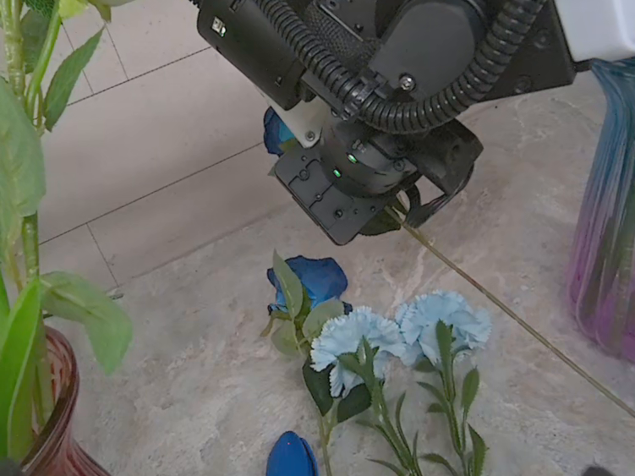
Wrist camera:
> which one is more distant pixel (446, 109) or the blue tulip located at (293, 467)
That's the blue tulip located at (293, 467).
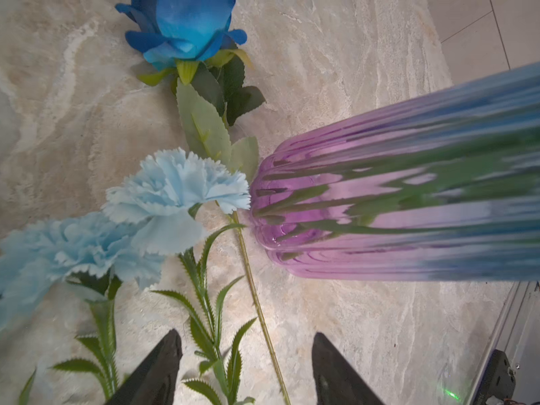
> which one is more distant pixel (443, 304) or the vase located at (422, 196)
That's pixel (443, 304).
